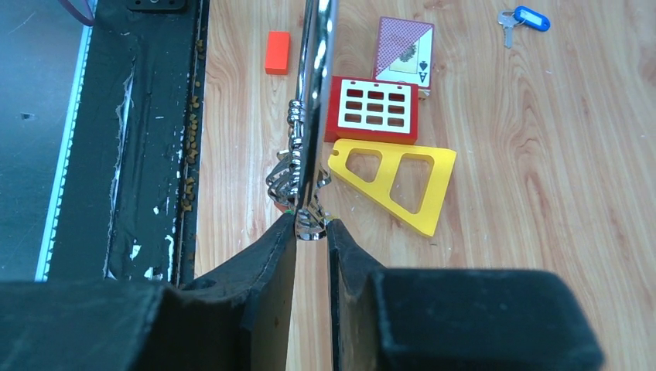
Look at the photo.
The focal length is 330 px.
The gap between the jaw tips and the silver key is about 419 mm.
